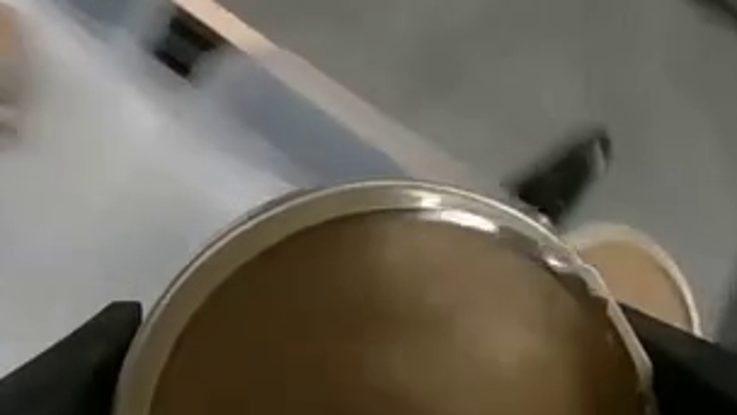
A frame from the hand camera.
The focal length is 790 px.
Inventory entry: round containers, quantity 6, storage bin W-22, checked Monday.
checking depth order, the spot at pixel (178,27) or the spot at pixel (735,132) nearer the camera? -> the spot at pixel (178,27)
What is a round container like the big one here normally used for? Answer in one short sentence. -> It is normally used for holding food or liquid.
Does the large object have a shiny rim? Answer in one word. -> Yes
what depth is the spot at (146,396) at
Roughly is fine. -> Around 82 mm.
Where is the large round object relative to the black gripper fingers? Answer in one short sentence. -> The large round object is between the black gripper fingers.
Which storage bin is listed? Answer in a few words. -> Bin W-22
